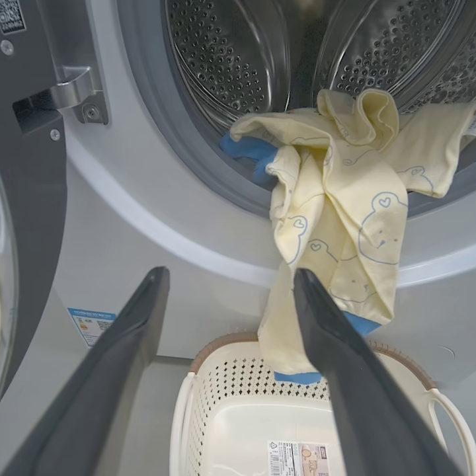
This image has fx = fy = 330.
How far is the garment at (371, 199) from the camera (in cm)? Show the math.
Real size: about 23.8 cm
Edge pixels: (357, 98), (389, 321)
Apparent size = sqrt((389 - 357)^2 + (321 - 98)^2) = 225 px
Distance from the camera = focal length * real size / apparent size = 330 * 23.8 / 225 = 34.9 cm
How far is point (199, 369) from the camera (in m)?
0.386
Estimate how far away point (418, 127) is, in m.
0.308
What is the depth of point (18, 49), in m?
0.174
